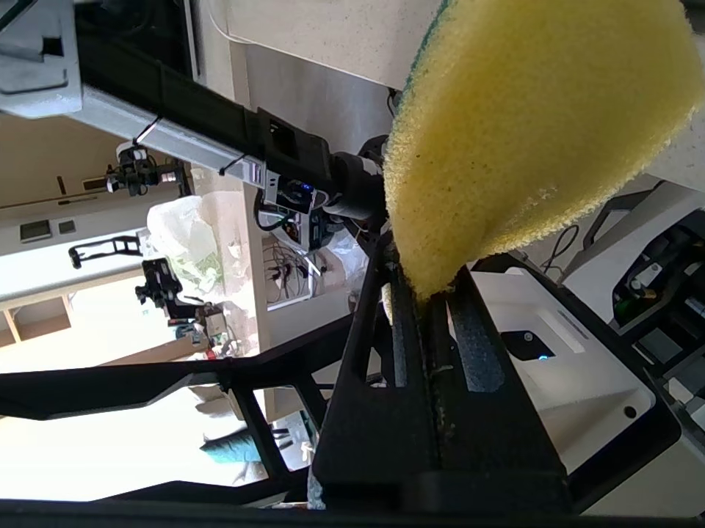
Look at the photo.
farther from camera (the spot at (163,226) vs the spot at (250,241)) = the spot at (163,226)
the spot at (648,258) or the spot at (689,135) in front = the spot at (689,135)
point-to-point distance the spot at (325,115)–the spot at (689,135) = 235.0 cm
the spot at (692,441) camera distance = 39.5 cm
depth at the spot at (325,115) = 253.3 cm
the spot at (662,202) ↔ the spot at (163,226) distance = 151.4 cm
